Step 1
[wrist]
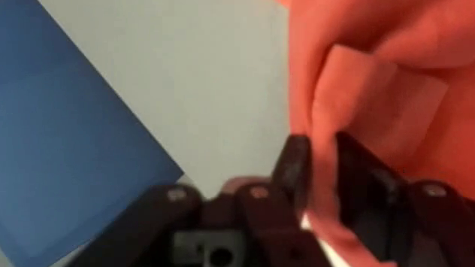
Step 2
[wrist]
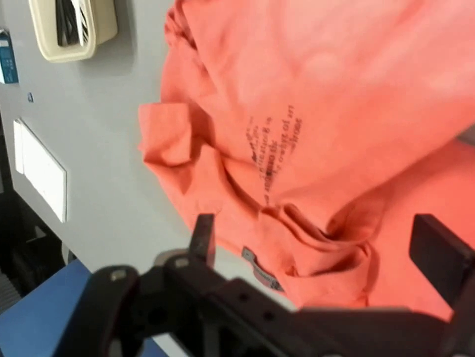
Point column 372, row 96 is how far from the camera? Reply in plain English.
9.3 in, roughly.

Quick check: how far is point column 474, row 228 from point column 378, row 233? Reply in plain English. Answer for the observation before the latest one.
That's roughly 1.7 in.

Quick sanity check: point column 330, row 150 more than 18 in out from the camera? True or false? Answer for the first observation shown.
False

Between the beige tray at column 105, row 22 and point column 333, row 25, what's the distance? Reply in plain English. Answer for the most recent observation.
Around 11.6 in.

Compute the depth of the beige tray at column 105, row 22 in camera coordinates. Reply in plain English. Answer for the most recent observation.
Roughly 16.9 in.

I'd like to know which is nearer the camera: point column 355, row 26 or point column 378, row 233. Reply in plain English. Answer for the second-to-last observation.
Going with point column 378, row 233.

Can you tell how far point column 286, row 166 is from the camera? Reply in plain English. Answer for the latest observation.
It's roughly 10.6 in from the lens.

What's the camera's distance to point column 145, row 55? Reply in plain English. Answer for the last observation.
16.9 in, roughly.

